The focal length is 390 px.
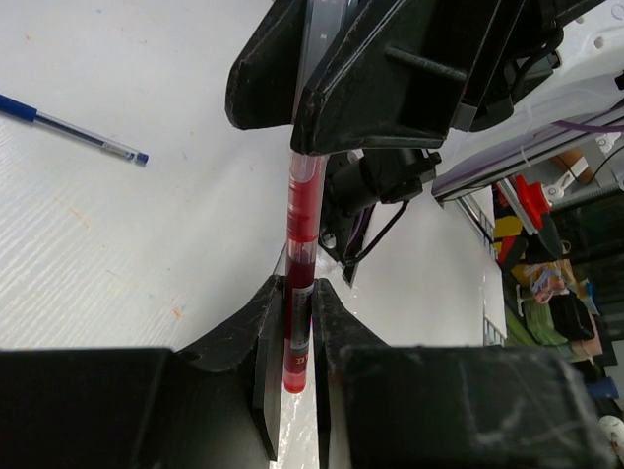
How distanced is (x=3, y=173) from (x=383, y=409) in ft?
1.041

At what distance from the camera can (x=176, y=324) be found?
31.1cm

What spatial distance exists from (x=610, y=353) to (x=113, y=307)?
4886 millimetres

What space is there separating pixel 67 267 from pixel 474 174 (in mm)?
723

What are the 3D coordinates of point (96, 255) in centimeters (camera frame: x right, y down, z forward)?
(-16.0, 1.6, 28.5)

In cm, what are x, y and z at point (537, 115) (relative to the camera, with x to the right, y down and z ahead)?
(22.9, -12.0, 38.7)

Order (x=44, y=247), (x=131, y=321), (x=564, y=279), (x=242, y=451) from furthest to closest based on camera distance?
1. (x=564, y=279)
2. (x=131, y=321)
3. (x=44, y=247)
4. (x=242, y=451)

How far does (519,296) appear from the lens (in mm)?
3752

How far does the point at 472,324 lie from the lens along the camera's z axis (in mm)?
755

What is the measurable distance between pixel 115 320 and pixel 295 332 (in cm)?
19.7

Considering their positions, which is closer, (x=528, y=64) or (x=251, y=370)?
(x=251, y=370)

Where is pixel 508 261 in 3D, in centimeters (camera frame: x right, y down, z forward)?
(49.1, 6.8, 95.4)

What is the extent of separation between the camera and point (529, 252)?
195.1cm

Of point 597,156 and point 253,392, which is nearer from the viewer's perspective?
point 253,392

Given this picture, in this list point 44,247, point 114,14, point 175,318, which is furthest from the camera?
point 114,14

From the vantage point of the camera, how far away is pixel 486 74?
0.142 metres

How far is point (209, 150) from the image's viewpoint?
40.1 cm

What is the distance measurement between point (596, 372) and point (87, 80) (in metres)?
4.474

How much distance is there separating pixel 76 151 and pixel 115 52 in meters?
0.119

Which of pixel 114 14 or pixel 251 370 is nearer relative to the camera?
pixel 251 370

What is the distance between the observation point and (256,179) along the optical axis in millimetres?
439

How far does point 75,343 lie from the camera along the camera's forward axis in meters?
0.255

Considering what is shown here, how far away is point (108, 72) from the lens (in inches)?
13.59
